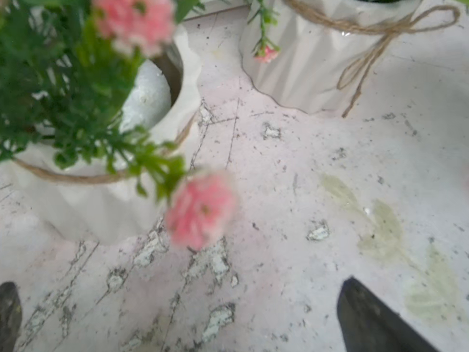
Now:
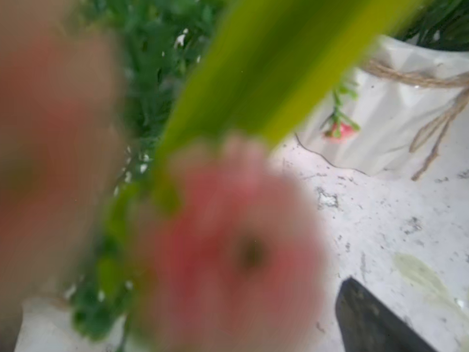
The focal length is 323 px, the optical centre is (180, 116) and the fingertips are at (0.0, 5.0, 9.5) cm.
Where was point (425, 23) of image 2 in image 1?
out of view
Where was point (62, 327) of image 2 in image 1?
[41, 226]
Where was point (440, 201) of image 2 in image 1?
[365, 136]
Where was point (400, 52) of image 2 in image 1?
[331, 1]
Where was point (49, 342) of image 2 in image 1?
[31, 235]
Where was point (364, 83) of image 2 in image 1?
[303, 28]
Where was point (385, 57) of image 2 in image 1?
[320, 5]
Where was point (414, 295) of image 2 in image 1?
[333, 204]
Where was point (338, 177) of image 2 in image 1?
[283, 115]
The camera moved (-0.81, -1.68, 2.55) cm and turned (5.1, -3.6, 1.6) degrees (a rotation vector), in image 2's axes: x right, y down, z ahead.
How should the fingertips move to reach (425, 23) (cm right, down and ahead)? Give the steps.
Match in image 1: out of view, so can't triangulate
Depth ~ 14.0 cm
Right of the camera ~ 10.7 cm
Down from the camera ~ -3.8 cm
Offset = (right, down, depth) - fingertips = (10.7, -3.8, 14.0) - (0.0, 5.0, 9.5) = (10.7, -8.8, 4.5) cm
Is that point where the fingertips would close? no
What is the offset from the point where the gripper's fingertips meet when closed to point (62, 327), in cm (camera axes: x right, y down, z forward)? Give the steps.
Match in image 1: (41, 226)
Lens distortion: small
Without the rotation = (41, 226) rotated by (-5.1, 3.6, -1.6) degrees = (64, 260)
Disparity in y = 260 - 327 = -67 px
Pixels from centre = 260 - 116 = 144 px
Depth = (focal length * move down - pixels from centre * move ahead) / disparity = (323 * (-1.68) - 144 * 2.55) / (-67) = (-542.64 - 367.2) / (-67) = -909.84 / (-67) = 13.6 cm
Right of the camera ~ -5.0 cm
Down from the camera ~ 8.3 cm
Offset = (right, down, depth) - fingertips = (-5.0, 8.3, 13.6) - (0.0, 5.0, 9.5) = (-5.0, 3.3, 4.1) cm
Is that point where the fingertips would close? no
